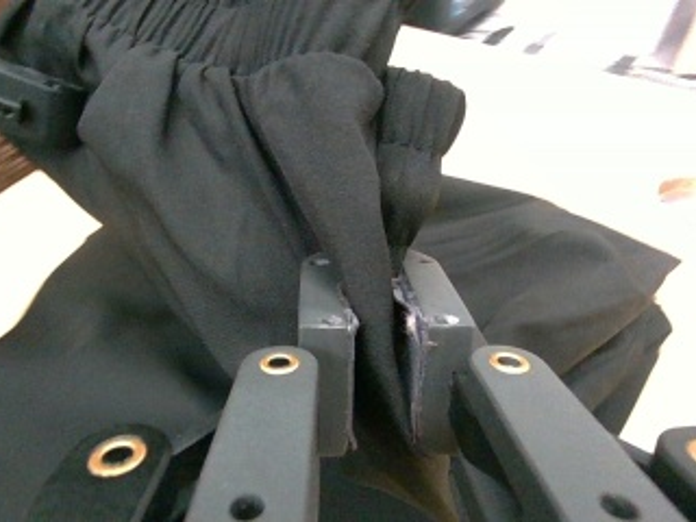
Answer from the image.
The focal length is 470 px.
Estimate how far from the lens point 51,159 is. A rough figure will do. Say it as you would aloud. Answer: Eighteen centimetres.
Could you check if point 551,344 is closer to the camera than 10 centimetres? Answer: No.
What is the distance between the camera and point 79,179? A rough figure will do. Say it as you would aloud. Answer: Seventeen centimetres.
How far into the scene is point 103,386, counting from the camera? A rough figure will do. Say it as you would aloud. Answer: Twenty-three centimetres.
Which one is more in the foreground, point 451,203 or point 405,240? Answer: Point 405,240.
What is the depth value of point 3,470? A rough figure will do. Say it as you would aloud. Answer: Twenty-one centimetres.
